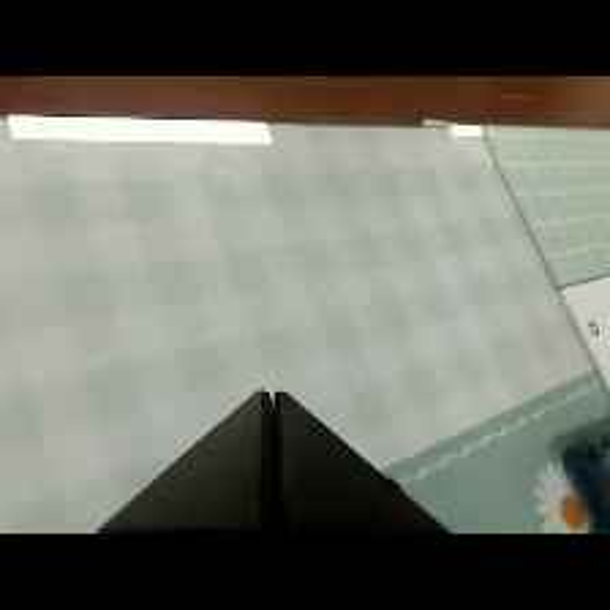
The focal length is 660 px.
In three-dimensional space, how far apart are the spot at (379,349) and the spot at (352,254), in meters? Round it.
About 0.10 m.

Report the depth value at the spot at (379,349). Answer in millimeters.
About 648 mm.

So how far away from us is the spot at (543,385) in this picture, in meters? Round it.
About 0.77 m.

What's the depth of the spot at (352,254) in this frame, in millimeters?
About 675 mm.

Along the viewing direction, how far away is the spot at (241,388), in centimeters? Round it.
About 55 cm.

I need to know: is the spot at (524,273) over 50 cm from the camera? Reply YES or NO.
YES.

